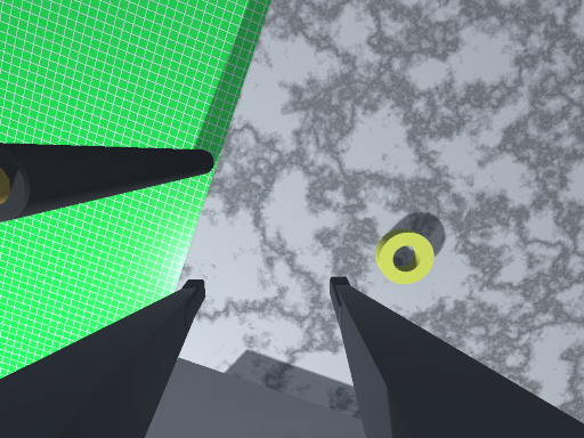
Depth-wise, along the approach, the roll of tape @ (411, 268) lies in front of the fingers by 8 inches.
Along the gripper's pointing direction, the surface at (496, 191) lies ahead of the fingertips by 9 inches.
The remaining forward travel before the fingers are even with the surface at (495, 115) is 9 inches.
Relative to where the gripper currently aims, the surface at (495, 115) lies 10 inches right and 4 inches up.
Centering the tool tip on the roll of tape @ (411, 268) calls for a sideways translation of 6 inches right.
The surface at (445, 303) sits 16 inches from the camera.
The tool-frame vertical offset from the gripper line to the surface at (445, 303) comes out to 5 inches down.
